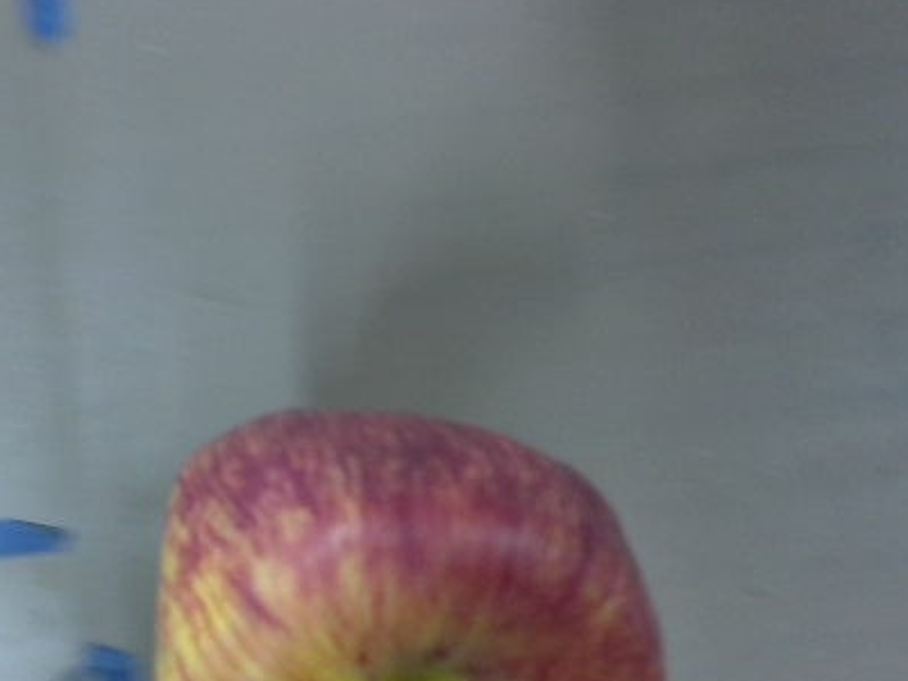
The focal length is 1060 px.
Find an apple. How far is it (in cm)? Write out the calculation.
Position in the image: (409, 666)
Edge pixels: (157, 662), (661, 662)
Span in pixels = 661 - 157 = 504 px
Physical span: about 5.6 cm
Distance = focal length * physical span / span in pixels = 1060 * 5.6 / 504 = 11.8 cm
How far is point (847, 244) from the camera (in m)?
0.268
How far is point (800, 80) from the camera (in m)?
0.263
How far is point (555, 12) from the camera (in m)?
0.262
